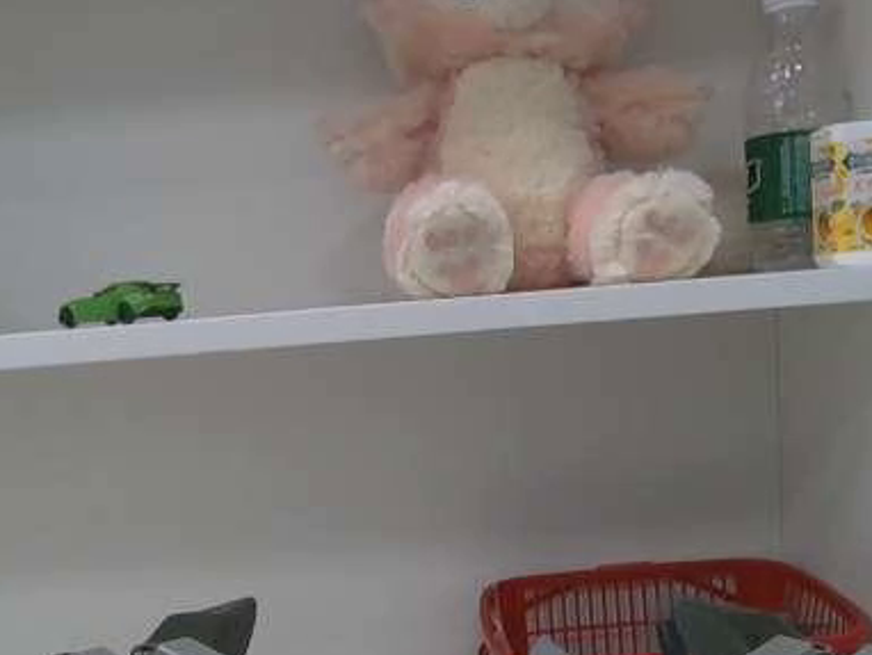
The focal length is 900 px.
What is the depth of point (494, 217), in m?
0.482
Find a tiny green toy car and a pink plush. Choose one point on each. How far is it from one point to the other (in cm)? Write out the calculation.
Tiny green toy car: at (122, 304), depth ≈ 51.7 cm
Pink plush: at (501, 19), depth ≈ 56.2 cm
Gap in the image plane ≈ 28.8 cm
Depth gap = 56.2 − 51.7 = 4.5 cm
Straight-line distance = √(gap in the image plane² + depth gap²) = √(28.8² + 4.5²) = 29.1 cm
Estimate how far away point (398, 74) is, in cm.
61.6
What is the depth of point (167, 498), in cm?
73.1
